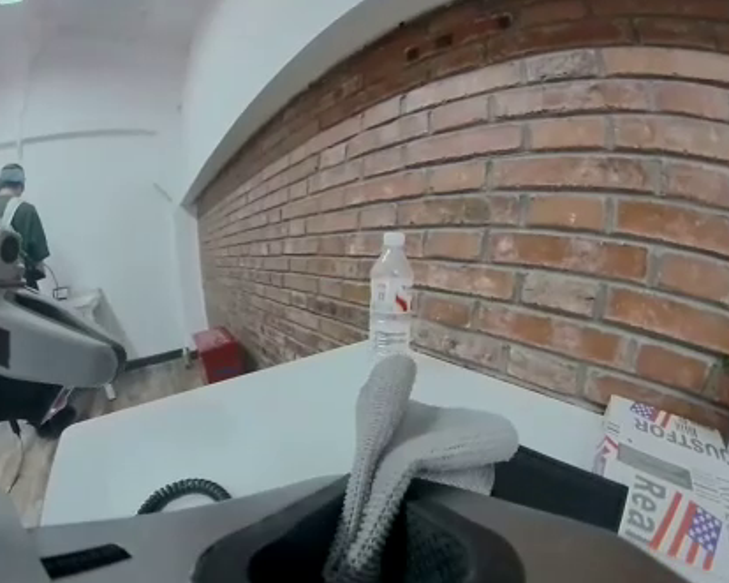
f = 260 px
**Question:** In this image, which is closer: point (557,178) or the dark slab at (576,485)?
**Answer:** The dark slab at (576,485).

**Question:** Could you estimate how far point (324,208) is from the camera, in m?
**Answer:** 0.737 m.

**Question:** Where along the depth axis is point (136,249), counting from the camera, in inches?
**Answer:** 77.2 in.

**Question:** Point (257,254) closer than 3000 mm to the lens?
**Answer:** Yep.

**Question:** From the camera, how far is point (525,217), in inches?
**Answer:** 14.5 in.

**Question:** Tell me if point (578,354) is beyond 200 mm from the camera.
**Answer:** Yep.

